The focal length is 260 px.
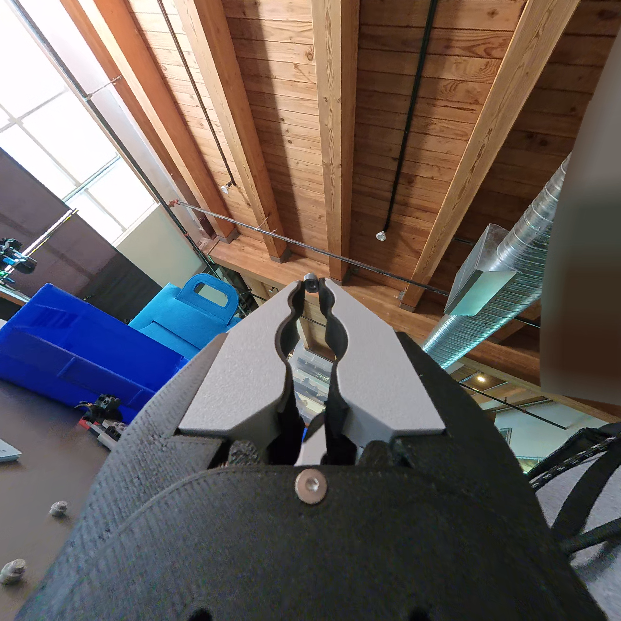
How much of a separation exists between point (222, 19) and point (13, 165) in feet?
8.296

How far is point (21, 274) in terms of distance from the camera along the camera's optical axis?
118.47 inches

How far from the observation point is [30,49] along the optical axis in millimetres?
2616

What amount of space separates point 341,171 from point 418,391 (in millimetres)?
2948

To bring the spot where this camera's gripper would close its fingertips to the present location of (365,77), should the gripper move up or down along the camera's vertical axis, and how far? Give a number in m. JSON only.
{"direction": "up", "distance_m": 1.893}

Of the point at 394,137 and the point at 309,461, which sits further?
the point at 394,137

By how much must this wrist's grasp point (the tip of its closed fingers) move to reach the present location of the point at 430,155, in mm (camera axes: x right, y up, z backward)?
(1097, 1405, -2240)

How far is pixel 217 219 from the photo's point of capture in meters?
4.683

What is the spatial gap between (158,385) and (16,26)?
4.255 meters

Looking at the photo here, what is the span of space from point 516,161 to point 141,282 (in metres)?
5.096

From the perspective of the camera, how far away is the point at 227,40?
233.4 centimetres

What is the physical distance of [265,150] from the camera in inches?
127.61

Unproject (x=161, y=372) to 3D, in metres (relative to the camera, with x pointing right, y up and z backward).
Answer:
(-0.326, -0.136, -0.571)

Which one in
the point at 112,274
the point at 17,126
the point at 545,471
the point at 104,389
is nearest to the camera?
the point at 545,471

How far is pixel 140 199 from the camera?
410.1 centimetres

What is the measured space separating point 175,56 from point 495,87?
10.302 feet

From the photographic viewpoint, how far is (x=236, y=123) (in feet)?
9.115

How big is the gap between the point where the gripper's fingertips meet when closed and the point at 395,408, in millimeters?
96

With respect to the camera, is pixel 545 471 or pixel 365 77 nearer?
pixel 545 471

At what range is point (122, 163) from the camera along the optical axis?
369.8 centimetres

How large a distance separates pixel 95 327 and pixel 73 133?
13.679 ft

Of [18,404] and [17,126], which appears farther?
[17,126]

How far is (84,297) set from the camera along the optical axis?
12.051 feet

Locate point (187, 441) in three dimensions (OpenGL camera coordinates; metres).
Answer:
(-0.029, -0.031, -0.062)

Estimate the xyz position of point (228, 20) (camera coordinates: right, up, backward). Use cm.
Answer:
(-71.7, 252.3, -227.0)

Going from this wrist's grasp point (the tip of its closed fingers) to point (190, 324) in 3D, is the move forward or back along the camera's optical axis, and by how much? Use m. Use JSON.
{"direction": "forward", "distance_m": 0.530}

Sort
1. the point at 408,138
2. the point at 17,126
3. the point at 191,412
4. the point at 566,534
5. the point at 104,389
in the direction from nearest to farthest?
the point at 191,412 < the point at 566,534 < the point at 104,389 < the point at 408,138 < the point at 17,126
